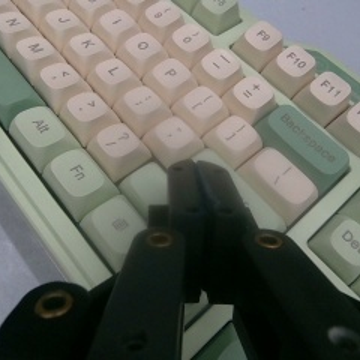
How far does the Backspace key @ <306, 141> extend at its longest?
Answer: 3.4 cm, roughly.
